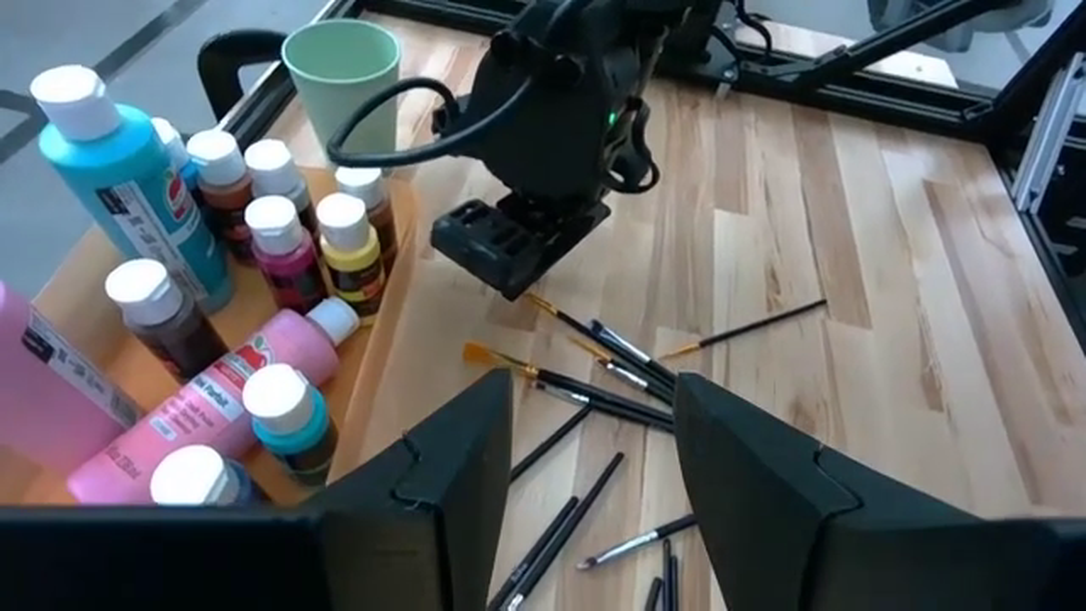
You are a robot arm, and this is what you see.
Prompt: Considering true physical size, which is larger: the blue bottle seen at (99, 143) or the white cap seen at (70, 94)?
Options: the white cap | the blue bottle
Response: the blue bottle

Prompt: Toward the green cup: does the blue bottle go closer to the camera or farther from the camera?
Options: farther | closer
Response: farther

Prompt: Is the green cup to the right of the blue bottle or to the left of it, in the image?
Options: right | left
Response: right

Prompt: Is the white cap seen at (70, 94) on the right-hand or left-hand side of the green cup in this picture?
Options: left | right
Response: left

